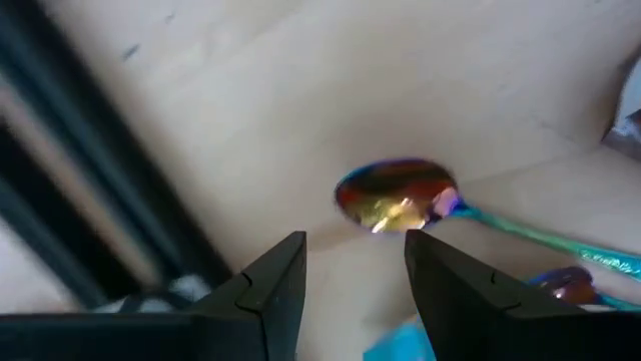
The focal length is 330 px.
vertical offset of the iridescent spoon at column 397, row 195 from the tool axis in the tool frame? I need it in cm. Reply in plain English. Move 1.1 centimeters up.
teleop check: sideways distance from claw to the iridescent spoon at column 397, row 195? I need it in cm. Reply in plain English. Estimate: 1.7 centimeters to the right.
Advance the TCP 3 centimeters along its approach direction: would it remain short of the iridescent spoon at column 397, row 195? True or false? False
